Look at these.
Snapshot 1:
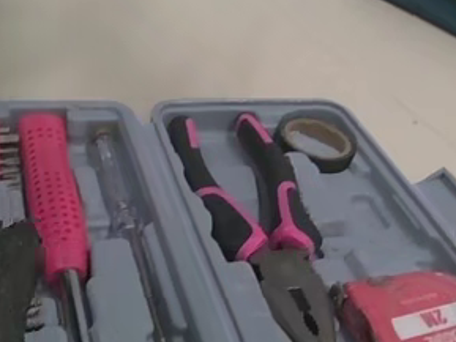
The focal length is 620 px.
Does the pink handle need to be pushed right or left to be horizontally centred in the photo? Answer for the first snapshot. Right.
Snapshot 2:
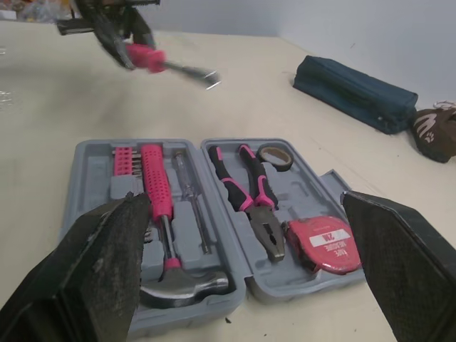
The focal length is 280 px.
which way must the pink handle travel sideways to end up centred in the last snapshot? Right.
